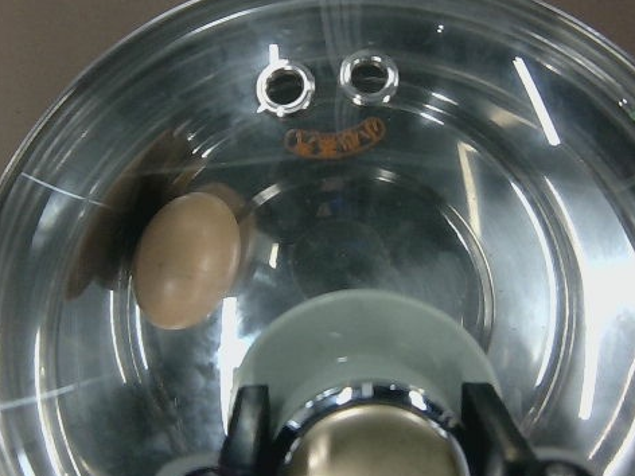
For an observer opposite the camera and looking at it, does the tan egg located at (187, 253) appear to the right of the lid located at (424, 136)? Answer: yes
Would cropping away the left half of this picture keep the lid in view? Answer: yes
After rotating the image 180 degrees, would the lid be shown lower than the tan egg located at (187, 253)? Answer: yes
Which side of the frame, right or left, is free of the tan egg located at (187, 253)? Answer: right
